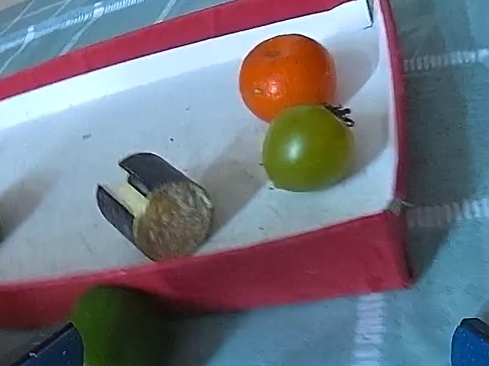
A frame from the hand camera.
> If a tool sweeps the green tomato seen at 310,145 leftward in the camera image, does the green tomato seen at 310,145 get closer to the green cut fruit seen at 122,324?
Yes
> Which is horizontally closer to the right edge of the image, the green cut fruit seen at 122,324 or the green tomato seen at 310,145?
The green tomato
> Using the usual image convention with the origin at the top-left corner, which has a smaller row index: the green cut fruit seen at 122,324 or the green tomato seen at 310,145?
The green tomato
